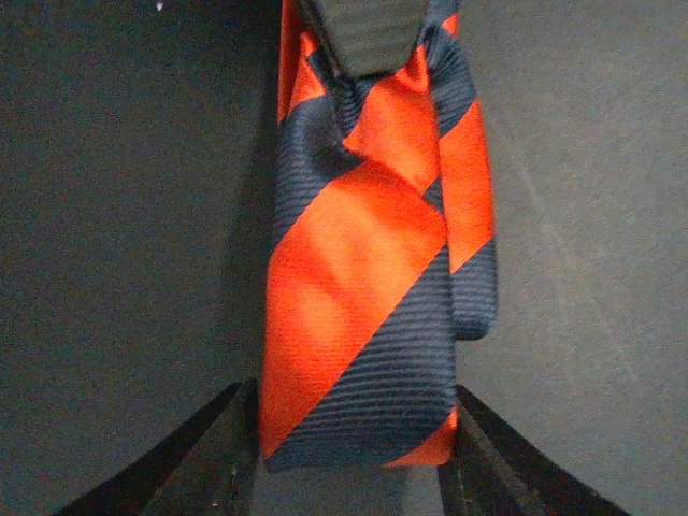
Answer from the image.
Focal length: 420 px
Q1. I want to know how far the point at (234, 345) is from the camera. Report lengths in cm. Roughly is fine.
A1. 11

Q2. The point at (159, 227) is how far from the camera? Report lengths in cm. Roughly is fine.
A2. 11

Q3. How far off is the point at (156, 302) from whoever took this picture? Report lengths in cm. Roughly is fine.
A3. 11

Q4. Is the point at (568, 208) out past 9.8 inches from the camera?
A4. no

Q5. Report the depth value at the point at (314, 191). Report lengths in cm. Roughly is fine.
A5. 8

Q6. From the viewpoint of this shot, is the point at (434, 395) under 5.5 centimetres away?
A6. no

